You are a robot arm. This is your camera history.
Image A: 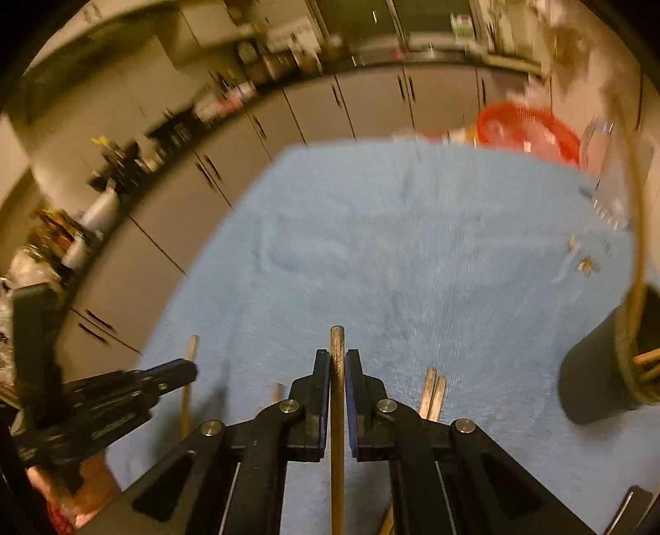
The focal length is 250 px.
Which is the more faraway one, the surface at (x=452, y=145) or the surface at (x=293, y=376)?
The surface at (x=452, y=145)

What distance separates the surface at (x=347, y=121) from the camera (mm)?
1237 mm

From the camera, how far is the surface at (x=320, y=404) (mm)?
84 mm

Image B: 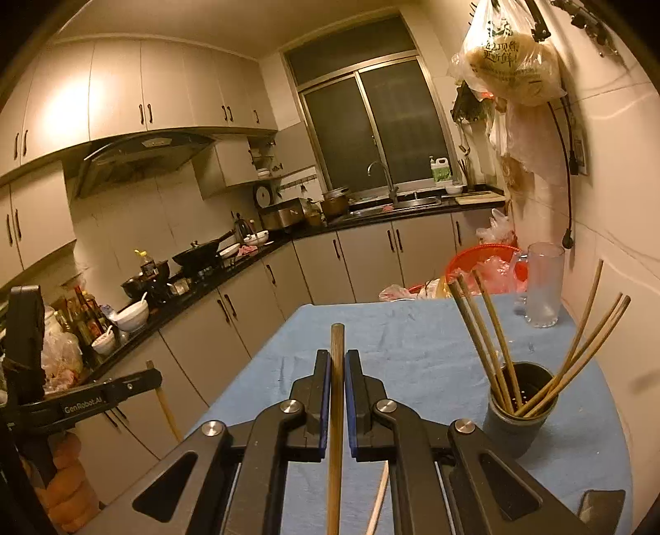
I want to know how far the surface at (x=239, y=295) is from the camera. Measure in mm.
1298 mm

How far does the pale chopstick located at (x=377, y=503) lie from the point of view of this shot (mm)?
206 mm

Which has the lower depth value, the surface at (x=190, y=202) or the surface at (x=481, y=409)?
The surface at (x=481, y=409)

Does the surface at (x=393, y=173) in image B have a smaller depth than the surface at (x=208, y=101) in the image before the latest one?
No

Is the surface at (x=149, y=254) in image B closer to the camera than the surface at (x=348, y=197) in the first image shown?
No

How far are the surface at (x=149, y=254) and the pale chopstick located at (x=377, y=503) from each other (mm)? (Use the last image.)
1654 mm

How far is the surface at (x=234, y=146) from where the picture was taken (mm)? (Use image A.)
999 mm

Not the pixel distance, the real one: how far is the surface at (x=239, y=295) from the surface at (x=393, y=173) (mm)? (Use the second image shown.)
1516 mm

